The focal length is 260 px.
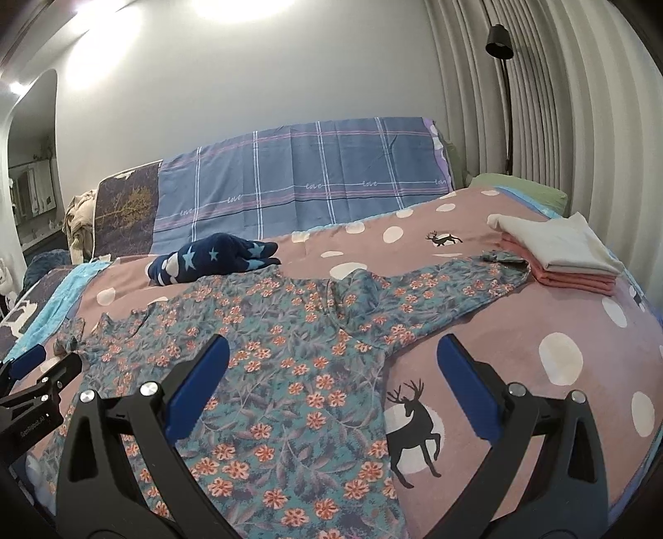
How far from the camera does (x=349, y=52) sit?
109.4 cm

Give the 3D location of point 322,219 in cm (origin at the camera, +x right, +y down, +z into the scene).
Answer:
(-4.1, -17.7, 103.3)

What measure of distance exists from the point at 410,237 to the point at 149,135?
1465 millimetres

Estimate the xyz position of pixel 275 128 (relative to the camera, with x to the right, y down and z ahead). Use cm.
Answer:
(-27.7, -65.9, 110.9)

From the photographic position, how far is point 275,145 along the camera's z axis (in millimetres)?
1093

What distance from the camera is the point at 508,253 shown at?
37.6 centimetres

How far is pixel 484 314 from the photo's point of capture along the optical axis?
0.277 m

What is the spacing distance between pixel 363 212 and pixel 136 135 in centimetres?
139.3

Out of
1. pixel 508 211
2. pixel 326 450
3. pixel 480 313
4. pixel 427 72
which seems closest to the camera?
pixel 326 450

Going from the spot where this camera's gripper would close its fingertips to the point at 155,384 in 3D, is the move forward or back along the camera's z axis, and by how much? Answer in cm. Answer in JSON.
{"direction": "back", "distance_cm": 6.5}

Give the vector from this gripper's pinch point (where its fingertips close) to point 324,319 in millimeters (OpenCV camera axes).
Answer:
(-11, 41, 211)

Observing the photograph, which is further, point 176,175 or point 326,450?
point 176,175

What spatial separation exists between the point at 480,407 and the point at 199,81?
162.5 cm

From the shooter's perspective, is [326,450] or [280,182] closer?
[326,450]

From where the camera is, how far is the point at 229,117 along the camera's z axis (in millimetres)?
1109

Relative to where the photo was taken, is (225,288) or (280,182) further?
(280,182)

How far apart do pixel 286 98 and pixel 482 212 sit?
3.622 feet

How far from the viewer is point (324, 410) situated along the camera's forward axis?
0.211 meters

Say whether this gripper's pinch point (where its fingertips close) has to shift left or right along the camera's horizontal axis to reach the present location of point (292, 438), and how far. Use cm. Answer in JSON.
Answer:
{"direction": "left", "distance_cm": 3.6}

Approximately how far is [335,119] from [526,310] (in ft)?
4.187

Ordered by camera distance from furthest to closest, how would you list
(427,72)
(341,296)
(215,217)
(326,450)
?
(427,72), (215,217), (341,296), (326,450)

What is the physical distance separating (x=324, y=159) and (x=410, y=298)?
93.1 centimetres

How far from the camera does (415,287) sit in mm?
368

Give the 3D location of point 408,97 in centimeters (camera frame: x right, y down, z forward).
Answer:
(45.5, -98.5, 124.0)

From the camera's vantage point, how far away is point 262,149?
1.087m

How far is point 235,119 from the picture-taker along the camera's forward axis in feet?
3.666

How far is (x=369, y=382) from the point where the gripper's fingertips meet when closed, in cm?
12.9
